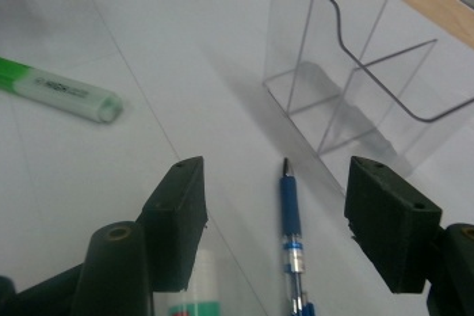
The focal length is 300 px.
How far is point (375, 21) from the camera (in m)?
0.19
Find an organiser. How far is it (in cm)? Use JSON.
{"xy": [377, 84], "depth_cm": 13.2}
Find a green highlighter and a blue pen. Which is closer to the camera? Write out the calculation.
Green highlighter: pixel (88, 101), depth ≈ 21.3 cm
Blue pen: pixel (291, 233), depth ≈ 17.3 cm
Compare the depths: 17.3 < 21.3
Closer: blue pen
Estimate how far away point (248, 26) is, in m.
0.29
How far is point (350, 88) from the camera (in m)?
0.15
